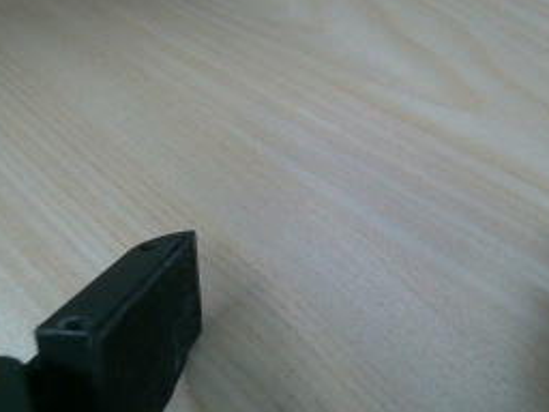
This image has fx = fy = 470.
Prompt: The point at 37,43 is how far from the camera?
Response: ~0.159 m

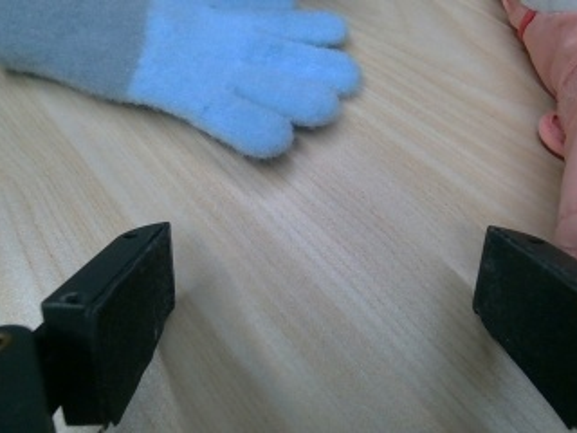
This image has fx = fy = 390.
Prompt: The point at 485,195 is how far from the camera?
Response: ~0.119 m

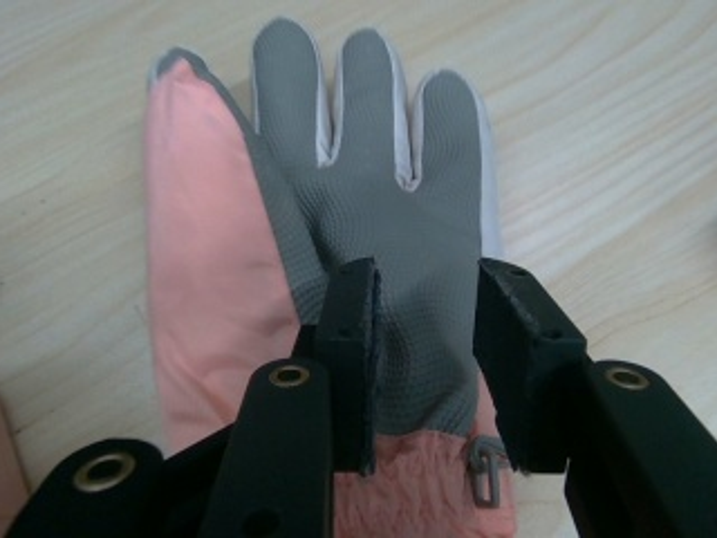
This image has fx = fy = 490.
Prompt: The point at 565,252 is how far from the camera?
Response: ~0.167 m

